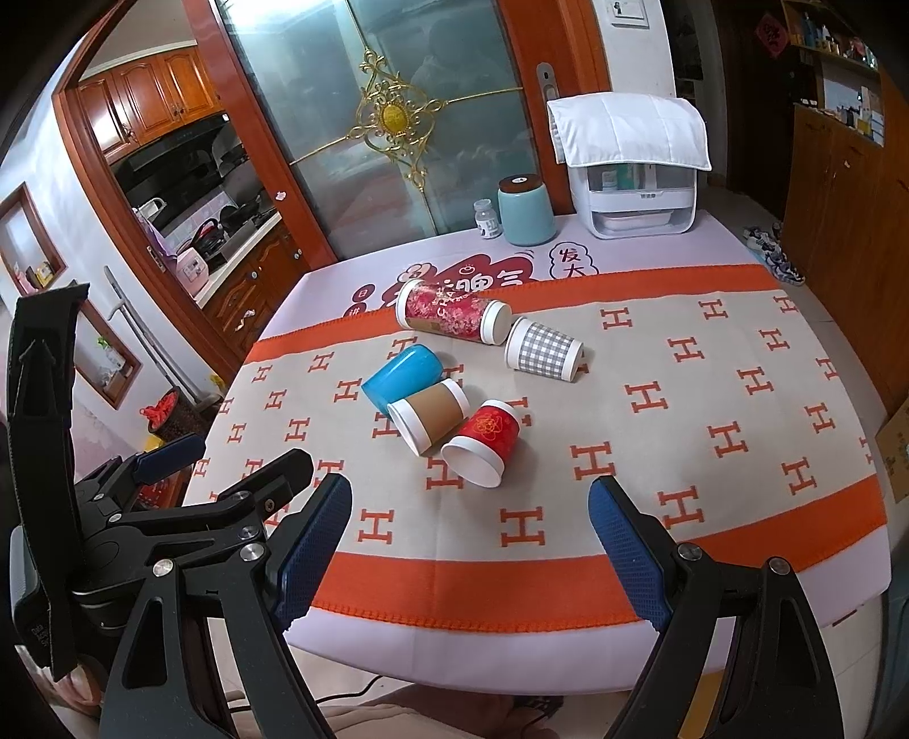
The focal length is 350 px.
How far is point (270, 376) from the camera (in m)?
0.63
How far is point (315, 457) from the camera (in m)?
0.47
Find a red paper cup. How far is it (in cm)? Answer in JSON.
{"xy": [478, 455], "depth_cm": 33.5}
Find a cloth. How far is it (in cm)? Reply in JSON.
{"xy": [595, 129], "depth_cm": 43.8}
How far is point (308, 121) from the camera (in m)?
0.58
